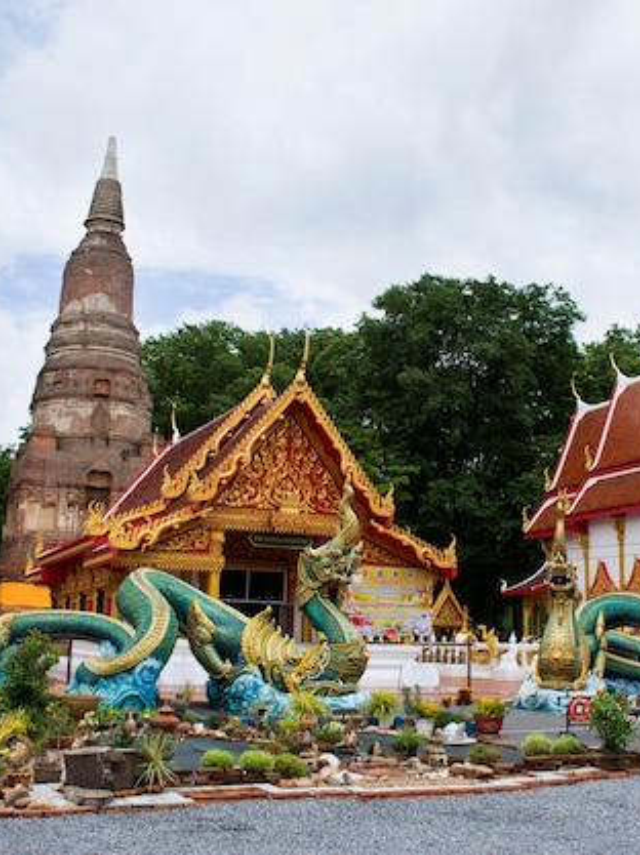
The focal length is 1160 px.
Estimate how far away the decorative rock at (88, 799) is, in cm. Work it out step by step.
Edge pixels: (64, 793), (113, 798)
Actual size ≈ 29.6 cm
Size in the image = √((113 - 64)² + (798 - 793)²) = 49 px
Distance = focal length × actual size / size in the image = 1160 × 29.6 / 49 = 700.7 cm
